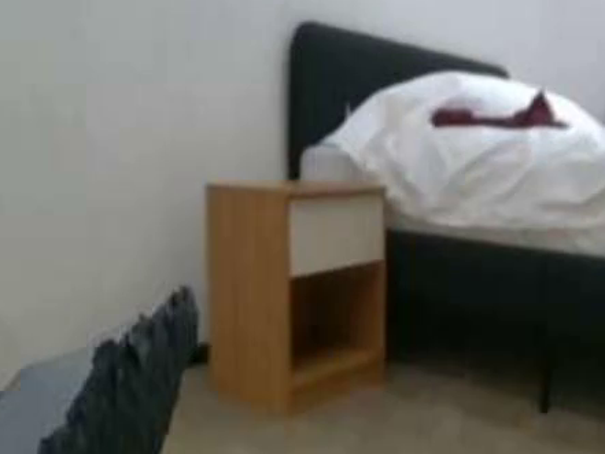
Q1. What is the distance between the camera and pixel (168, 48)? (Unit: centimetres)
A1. 213.1 centimetres

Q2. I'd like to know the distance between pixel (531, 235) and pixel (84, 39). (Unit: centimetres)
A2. 126.3 centimetres

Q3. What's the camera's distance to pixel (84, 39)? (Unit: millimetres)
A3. 1966 millimetres

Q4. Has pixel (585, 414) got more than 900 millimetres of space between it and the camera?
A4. yes

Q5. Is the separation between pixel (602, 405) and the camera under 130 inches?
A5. yes

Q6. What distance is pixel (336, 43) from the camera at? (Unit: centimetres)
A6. 255.4 centimetres

